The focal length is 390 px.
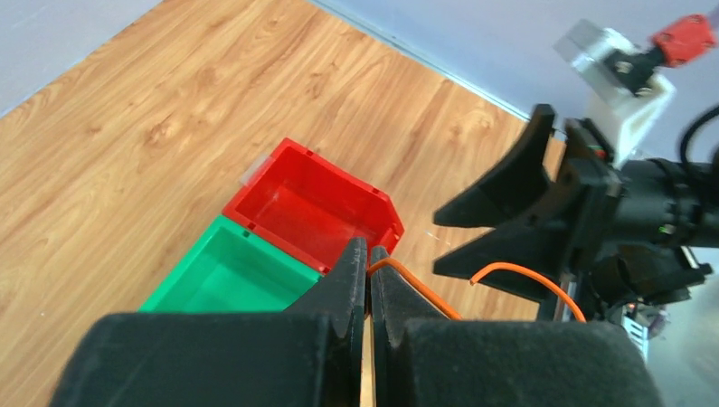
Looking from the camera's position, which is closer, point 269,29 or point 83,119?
point 83,119

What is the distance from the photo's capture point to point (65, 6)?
475 millimetres

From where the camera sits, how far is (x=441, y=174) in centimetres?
58.2

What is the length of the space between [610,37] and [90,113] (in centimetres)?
56.2

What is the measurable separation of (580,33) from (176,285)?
37.3 centimetres

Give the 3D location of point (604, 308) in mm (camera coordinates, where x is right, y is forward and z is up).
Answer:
(337, 523, -145)

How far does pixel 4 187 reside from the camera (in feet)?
1.444

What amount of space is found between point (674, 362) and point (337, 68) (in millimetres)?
654

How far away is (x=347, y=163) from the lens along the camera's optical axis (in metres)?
0.554

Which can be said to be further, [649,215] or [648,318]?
[648,318]

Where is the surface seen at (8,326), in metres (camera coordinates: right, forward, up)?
(-0.341, 0.386, -0.119)

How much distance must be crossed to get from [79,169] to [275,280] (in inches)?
10.61

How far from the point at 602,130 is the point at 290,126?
419 mm

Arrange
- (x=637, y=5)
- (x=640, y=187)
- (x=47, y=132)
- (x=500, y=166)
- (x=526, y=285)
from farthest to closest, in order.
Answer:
(x=637, y=5) > (x=47, y=132) > (x=500, y=166) > (x=526, y=285) > (x=640, y=187)

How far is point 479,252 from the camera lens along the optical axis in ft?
0.841

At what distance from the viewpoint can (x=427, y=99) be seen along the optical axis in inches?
25.31

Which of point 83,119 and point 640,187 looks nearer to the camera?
point 640,187

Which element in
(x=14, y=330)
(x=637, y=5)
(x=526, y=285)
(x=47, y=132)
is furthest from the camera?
(x=637, y=5)

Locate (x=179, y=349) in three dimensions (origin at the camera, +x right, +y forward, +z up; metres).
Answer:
(-0.015, 0.033, -0.012)

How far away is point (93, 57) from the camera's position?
0.537 meters

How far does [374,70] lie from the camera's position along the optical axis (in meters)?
0.646

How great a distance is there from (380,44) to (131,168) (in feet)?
1.432

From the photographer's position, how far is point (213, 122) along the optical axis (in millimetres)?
535
